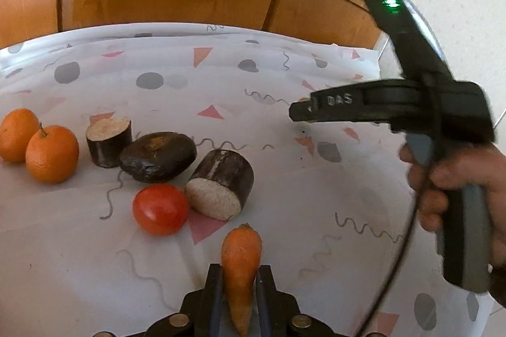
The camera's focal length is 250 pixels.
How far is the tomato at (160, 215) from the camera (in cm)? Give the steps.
Physical span ~ 2.7 cm
Opposite edges: (160, 184), (160, 235)
Apparent span = 235 - 184 = 51 px
Depth = focal length * physical span / apparent span = 250 * 2.7 / 51 = 13.2 cm
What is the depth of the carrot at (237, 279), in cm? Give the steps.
Physical span ~ 4.9 cm
Opposite edges: (232, 323), (244, 223)
Apparent span = sqrt((244 - 232)**2 + (323 - 223)**2) = 101 px
Depth = focal length * physical span / apparent span = 250 * 4.9 / 101 = 12.1 cm
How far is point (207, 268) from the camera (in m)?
0.129
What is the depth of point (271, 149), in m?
0.210
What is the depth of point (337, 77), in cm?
37.5
